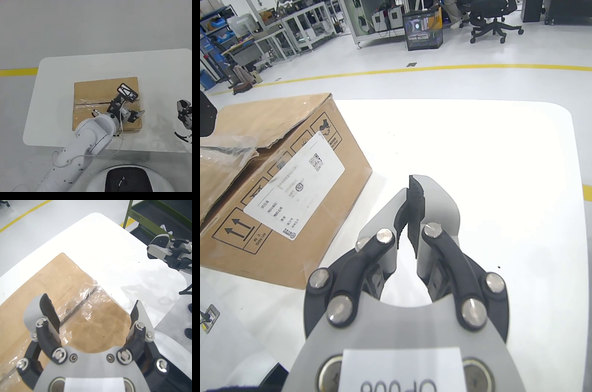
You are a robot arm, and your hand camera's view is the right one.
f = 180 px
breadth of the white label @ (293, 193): 0.07 m
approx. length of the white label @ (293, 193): 0.13 m
